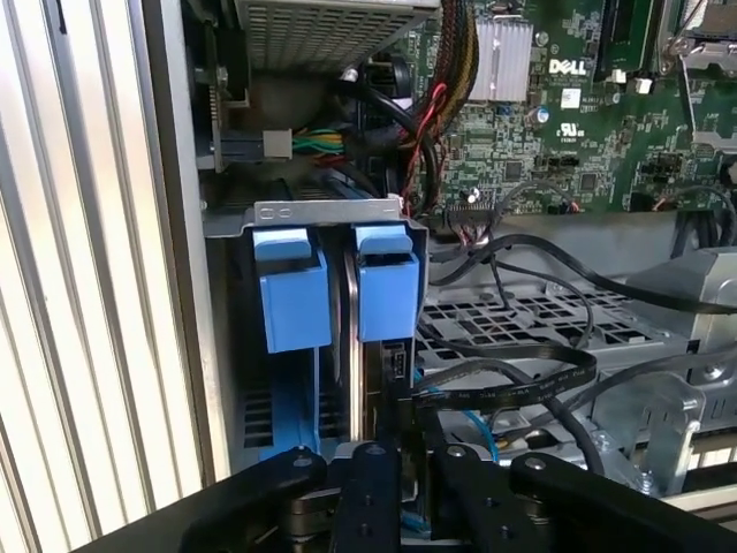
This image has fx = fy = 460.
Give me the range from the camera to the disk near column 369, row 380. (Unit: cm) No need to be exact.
16 centimetres.
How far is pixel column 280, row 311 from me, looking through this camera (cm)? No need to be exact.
14 centimetres.
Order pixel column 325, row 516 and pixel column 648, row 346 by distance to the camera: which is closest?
Pixel column 325, row 516.
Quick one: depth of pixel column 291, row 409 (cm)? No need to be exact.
23 centimetres.
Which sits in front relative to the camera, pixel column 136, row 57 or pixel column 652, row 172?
Pixel column 136, row 57.
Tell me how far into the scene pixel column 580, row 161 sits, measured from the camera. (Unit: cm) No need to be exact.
30 centimetres.
